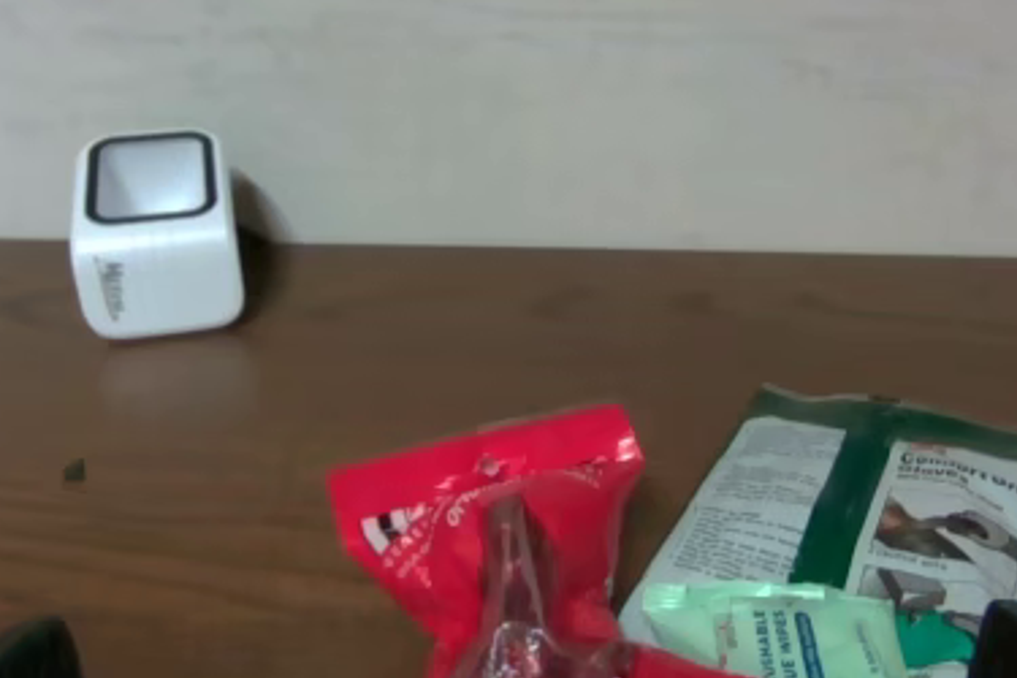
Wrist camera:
(1) Quick one: is the white barcode scanner under 0.05 metres wide?
Solution: No
(2) For this image, determine the depth of the red snack packet. Measure in metres. Just the number.
Solution: 0.27
(3) Looking at this photo, what's the depth of the white barcode scanner (metres)? Just the number.
Solution: 0.47
(4) Length of the straight line joining the white barcode scanner near (x=155, y=231) and the red snack packet near (x=481, y=519) (metres)? Just the number.
Solution: 0.30
